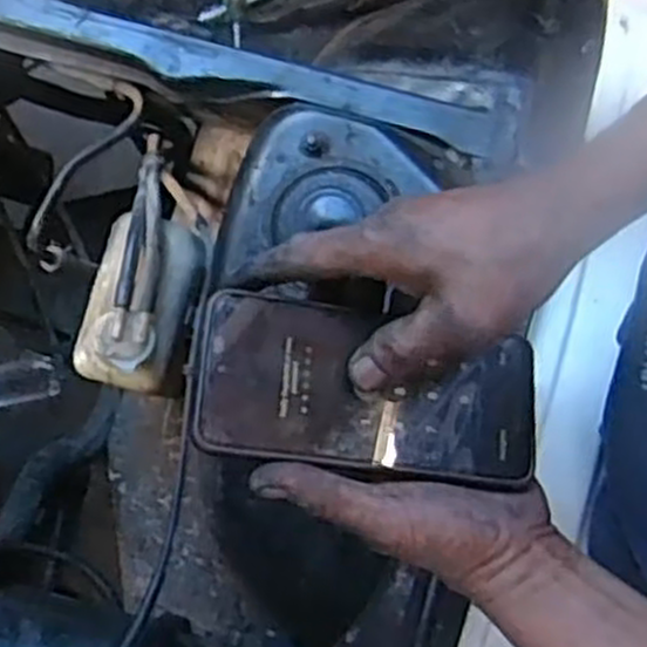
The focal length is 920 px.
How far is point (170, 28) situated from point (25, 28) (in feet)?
0.345

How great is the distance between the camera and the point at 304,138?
610 mm

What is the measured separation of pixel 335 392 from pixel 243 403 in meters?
0.046

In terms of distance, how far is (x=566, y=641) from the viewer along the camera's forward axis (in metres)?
0.416

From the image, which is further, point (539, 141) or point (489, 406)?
point (539, 141)

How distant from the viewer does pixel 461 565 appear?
423 mm

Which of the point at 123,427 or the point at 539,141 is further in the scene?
the point at 123,427

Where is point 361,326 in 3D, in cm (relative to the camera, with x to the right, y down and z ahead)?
(1.9, 0.1, 45.3)

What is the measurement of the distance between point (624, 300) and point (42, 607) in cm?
46.8

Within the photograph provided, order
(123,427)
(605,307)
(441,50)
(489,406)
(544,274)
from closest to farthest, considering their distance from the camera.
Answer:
1. (544,274)
2. (489,406)
3. (605,307)
4. (441,50)
5. (123,427)

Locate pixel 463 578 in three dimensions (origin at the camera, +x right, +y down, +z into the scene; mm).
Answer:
(65, 118, 428)

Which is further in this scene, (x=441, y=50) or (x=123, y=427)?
(x=123, y=427)

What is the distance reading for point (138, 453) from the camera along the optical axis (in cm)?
81.7

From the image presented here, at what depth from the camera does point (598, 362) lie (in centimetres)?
58.7

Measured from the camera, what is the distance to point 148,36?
631 mm

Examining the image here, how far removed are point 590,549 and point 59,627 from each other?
37.6cm

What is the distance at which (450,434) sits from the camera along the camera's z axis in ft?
1.465

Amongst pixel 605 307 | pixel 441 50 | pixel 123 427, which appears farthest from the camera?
pixel 123 427

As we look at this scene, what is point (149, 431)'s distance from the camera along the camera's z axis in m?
0.817

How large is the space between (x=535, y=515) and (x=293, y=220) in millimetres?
250

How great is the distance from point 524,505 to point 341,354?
11.4 cm

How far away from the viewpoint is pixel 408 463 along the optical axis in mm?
438

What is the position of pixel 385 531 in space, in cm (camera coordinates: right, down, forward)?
(2.8, 9.3, 41.5)
